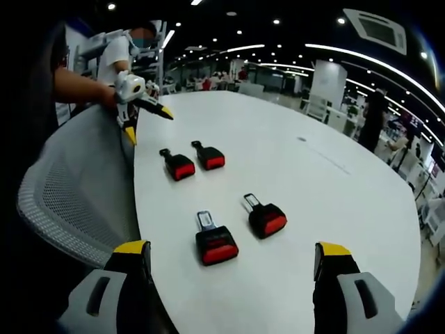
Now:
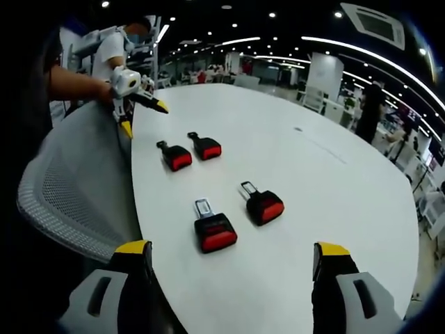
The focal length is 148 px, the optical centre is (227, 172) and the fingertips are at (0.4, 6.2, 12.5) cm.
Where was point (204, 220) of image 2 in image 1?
[206, 232]
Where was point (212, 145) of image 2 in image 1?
[215, 155]
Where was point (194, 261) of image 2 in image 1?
[194, 273]
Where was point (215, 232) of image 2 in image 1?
[216, 246]
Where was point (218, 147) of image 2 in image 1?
[222, 157]
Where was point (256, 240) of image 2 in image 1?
[258, 253]
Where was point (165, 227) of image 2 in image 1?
[166, 238]
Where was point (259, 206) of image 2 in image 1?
[262, 219]
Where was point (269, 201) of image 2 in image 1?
[272, 214]
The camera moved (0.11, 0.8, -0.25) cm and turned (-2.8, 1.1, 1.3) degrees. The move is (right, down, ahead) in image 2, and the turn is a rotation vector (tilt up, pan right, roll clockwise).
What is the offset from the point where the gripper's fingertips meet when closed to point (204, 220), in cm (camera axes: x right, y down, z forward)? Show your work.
In image 1: (206, 232)
Lens distortion: small
With the camera's turn undone = (206, 232) rotated by (2.8, -1.1, -1.3) degrees = (205, 224)
Disparity in y = 224 - 220 = 4 px, too small to triangulate
Depth: about 19.8 cm
Right of the camera: about -3.1 cm
Down from the camera: about 6.7 cm
From the fingertips = (right, down, depth) - fingertips = (-3.1, 6.7, 19.8) - (0.4, 6.2, 12.5) = (-3.5, 0.5, 7.3) cm
If I closed now, would that point be between the fingertips? no
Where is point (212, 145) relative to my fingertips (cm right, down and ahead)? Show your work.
In image 1: (215, 155)
Lens distortion: small
With the camera's turn undone = (215, 155) rotated by (2.8, -1.1, -1.3) degrees = (212, 148)
Disparity in y = 148 - 145 = 3 px, too small to triangulate
Depth: about 34.3 cm
Right of the camera = (x - centre x) * depth / focal length = (212 - 227) * 34.3 / 148 = -3.5 cm
Down from the camera = (y - centre y) * depth / focal length = (145 - 172) * 34.3 / 148 = -6.3 cm
From the fingertips = (right, down, depth) - fingertips = (-3.5, -6.3, 34.3) - (0.4, 6.2, 12.5) = (-3.9, -12.5, 21.8) cm
If I closed now, would that point be between the fingertips? no
